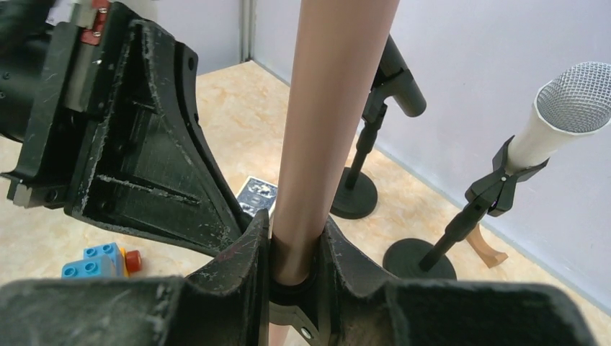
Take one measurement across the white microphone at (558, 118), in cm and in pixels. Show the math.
Real size ≈ 4.5 cm
Edges: (541, 88), (571, 141)
Size in pixels = √((571 − 541)² + (141 − 88)²) = 61 px
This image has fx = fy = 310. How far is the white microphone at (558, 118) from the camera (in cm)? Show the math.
Distance from the camera = focal length × real size ÷ size in pixels = 310 × 4.5 ÷ 61 = 22.9 cm
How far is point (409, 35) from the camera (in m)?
0.55
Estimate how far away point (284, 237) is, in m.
0.11
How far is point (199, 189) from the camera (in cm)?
15.5
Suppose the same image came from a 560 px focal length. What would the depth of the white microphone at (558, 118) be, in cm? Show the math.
Distance from the camera = focal length × real size ÷ size in pixels = 560 × 4.5 ÷ 61 = 41.3 cm
